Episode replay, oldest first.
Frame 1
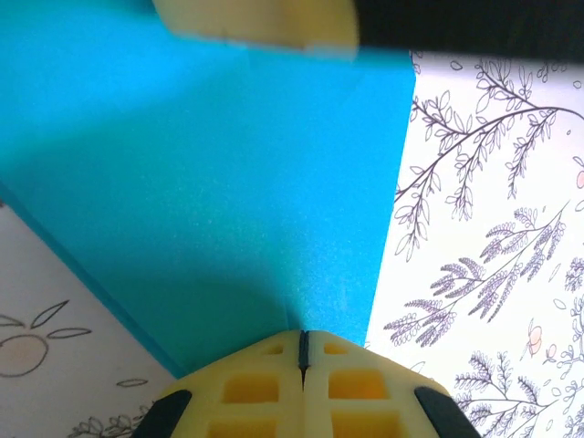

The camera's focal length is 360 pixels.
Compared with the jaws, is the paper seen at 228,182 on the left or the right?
Left
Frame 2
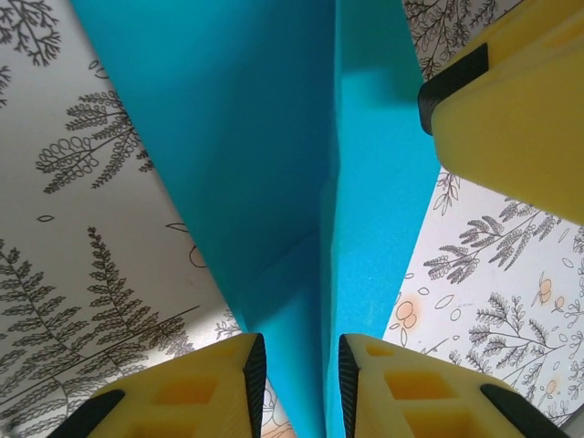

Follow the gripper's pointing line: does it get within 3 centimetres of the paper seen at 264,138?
No
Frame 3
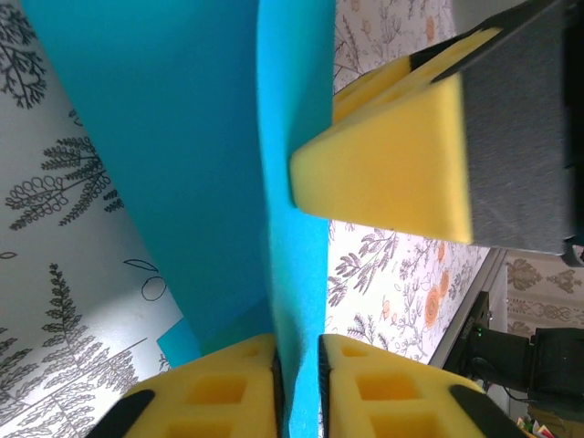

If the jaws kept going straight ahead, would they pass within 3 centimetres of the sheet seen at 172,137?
No
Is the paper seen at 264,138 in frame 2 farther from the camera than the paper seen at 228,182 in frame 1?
Yes
